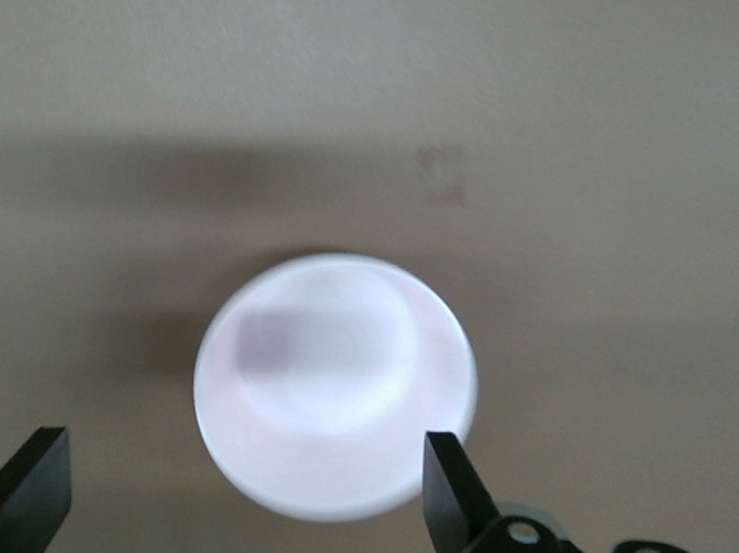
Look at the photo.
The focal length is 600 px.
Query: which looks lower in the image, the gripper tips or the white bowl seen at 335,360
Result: The gripper tips.
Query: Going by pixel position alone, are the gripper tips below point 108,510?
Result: No.
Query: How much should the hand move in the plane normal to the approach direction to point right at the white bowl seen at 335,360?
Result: Right: 34 mm, then down: 22 mm.
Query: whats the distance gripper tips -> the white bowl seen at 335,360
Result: About 142 mm.
